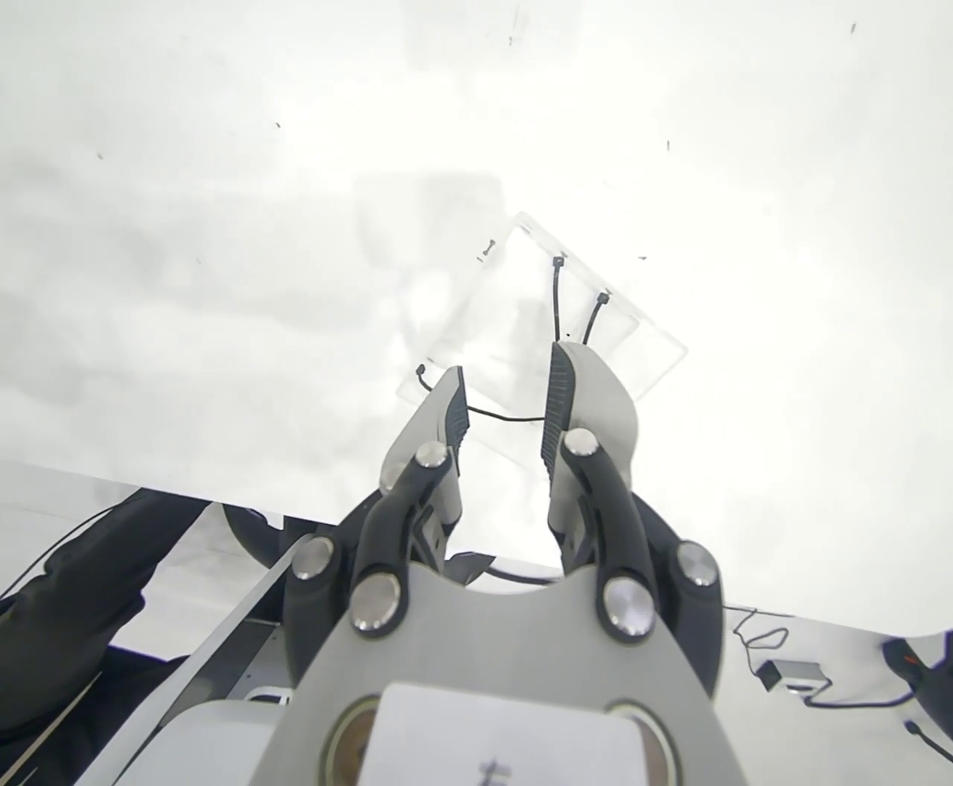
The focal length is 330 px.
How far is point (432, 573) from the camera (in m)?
0.063
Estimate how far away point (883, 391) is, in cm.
20.0
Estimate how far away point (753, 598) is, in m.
0.280
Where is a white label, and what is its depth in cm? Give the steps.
Location: (432, 735)
Opposite edges: (371, 734), (639, 734)
Apparent size = 639 - 371 = 268 px
Physical size ≈ 3.6 cm
Distance from the camera = focal length × physical size / apparent size = 330 × 3.6 / 268 = 4.4 cm
